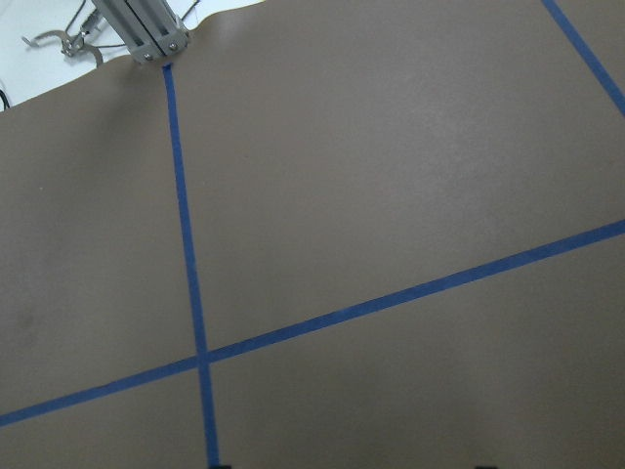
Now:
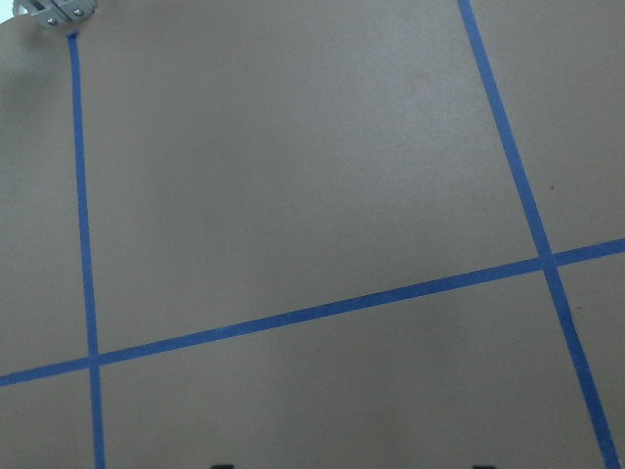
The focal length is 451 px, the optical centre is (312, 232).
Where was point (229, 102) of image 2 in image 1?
[324, 103]
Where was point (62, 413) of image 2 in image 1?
[171, 418]
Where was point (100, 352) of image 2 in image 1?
[208, 350]
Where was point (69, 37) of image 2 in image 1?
[165, 68]
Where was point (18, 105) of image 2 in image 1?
[116, 130]
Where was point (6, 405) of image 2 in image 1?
[107, 415]
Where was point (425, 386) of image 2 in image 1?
[580, 347]
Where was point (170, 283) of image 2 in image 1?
[280, 273]
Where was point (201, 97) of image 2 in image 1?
[295, 102]
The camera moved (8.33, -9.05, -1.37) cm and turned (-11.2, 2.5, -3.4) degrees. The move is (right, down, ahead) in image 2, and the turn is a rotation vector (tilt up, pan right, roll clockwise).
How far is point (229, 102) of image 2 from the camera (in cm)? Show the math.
Match in image 1: (324, 103)
Lens distortion: small
Corrected for the turn = (324, 103) rotated by (11.2, -2.5, 3.4) degrees = (315, 1)
Disparity in y = 1 - 102 = -101 px
Pixels from centre = 1 - 232 = -231 px
Depth = (focal length · move down - pixels from centre · move ahead) / disparity = (451 · (-9.05) - (-231) · (-1.37)) / (-101) = (-4081.55 - 316.47) / (-101) = -4398.02 / (-101) = 43.5 cm
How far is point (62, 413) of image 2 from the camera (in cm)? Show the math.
Match in image 1: (171, 418)
Lens distortion: small
Corrected for the turn = (171, 418) rotated by (11.2, -2.5, 3.4) degrees = (150, 315)
Disparity in y = 315 - 413 = -98 px
Pixels from centre = 315 - 232 = 83 px
Depth = (focal length · move down - pixels from centre · move ahead) / disparity = (451 · (-9.05) - 83 · (-1.37)) / (-98) = (-4081.55 - (-113.71)) / (-98) = -3967.84 / (-98) = 40.5 cm
